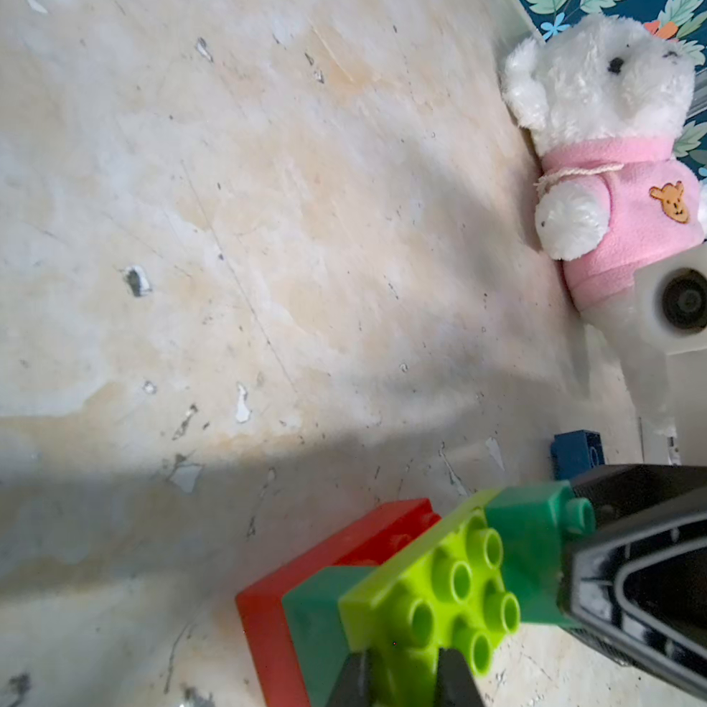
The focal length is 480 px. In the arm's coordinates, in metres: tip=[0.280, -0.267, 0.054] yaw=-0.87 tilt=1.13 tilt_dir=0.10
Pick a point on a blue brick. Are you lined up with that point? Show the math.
Blue brick: at (576, 446)
Where the gripper would land if lowered straight down: (409, 674)
Gap right in the image ≈ 0.180 m
Gap up in the image ≈ 0.089 m
Image right, in the arm's axes = (cos(yaw), sin(yaw)) = (cos(-0.87), sin(-0.87)) = (0.645, -0.764)
Image up, in the arm's axes = (-sin(yaw), cos(yaw)) = (0.764, 0.645)
Move = gap right * image right + gap up * image up = 0.180 * (0.645, -0.764) + 0.089 * (0.764, 0.645) = (0.184, -0.080) m
Goal = tip + move = (0.280, -0.267) + (0.184, -0.080) = (0.464, -0.347) m
Length of the move = sqrt(0.184^2 + (-0.080)^2) = 0.201 m
Lined up (within 0.02 m)? 0.201 >= 0.02, so no
